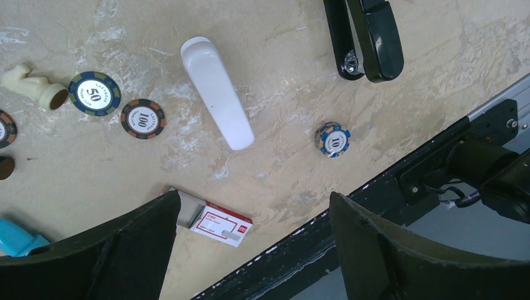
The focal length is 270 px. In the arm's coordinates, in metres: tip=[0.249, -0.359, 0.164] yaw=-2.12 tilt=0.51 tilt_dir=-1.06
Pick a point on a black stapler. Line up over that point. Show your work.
Black stapler: at (369, 51)
Going straight down, the gripper lands at: (227, 133)
Gap right in the picture ≈ 0.124 m
Gap up in the picture ≈ 0.073 m
Picture right, in the arm's axes = (cos(yaw), sin(yaw)) = (cos(-2.12), sin(-2.12)) = (-0.522, -0.853)
Picture up, in the arm's axes = (-sin(yaw), cos(yaw)) = (0.853, -0.522)
Move = gap right × picture right + gap up × picture up = 0.124 × (-0.522, -0.853) + 0.073 × (0.853, -0.522) = (-0.002, -0.144) m
New position = tip + move = (0.249, -0.359) + (-0.002, -0.144) = (0.247, -0.503) m
Distance to move = √((-0.002)² + (-0.144)²) = 0.144 m
Lined up already (within 0.02 m)? 0.144 ≥ 0.02, so no
